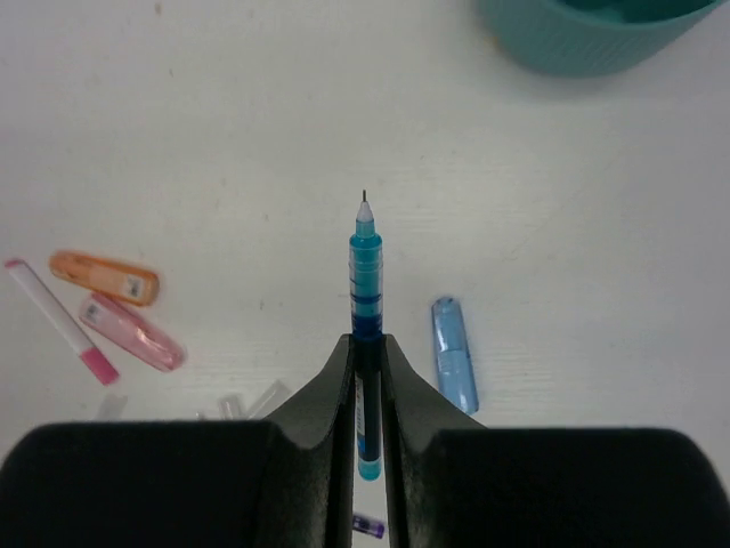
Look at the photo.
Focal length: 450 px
1. what is distance of the table at pixel (x=228, y=126) to the camera
Report lengths in cm.
about 33.0 centimetres
2. distance from camera to the blue pen at pixel (x=365, y=268)? Report lengths in cm.
about 12.2 centimetres
3. Could you estimate how much farther the light-blue highlighter at pixel (x=455, y=370) is from the camera than the teal organizer at pixel (x=593, y=40)? Report lengths in cm.
about 8.2 centimetres
